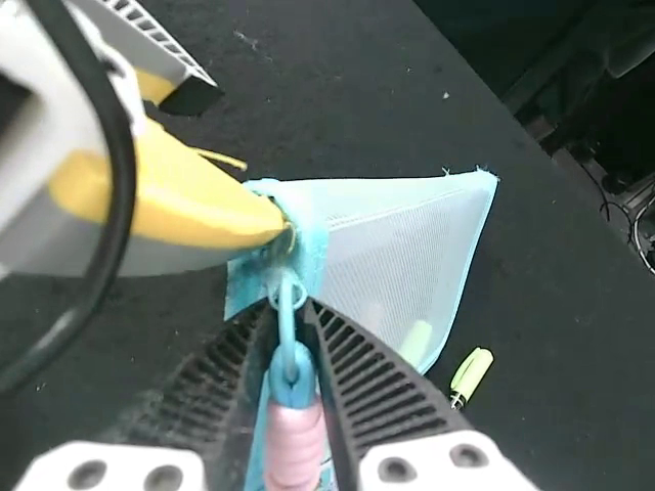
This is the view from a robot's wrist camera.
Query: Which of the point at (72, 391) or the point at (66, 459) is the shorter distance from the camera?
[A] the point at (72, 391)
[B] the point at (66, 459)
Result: B
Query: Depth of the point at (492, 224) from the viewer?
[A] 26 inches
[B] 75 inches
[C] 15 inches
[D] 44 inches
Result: C
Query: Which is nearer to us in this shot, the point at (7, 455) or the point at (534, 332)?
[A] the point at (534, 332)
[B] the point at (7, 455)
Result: B
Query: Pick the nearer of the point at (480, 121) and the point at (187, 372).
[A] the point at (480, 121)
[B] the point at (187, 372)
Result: B
